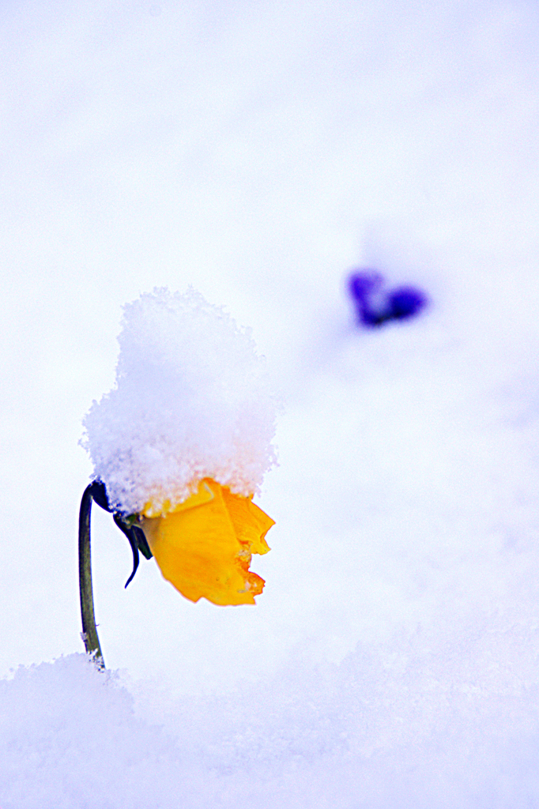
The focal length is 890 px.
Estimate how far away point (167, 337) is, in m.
0.21
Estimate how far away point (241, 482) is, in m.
0.20
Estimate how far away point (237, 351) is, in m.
0.21
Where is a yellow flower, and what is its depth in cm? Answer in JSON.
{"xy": [210, 543], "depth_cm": 19.4}
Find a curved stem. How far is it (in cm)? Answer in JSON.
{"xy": [87, 581], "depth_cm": 22.4}
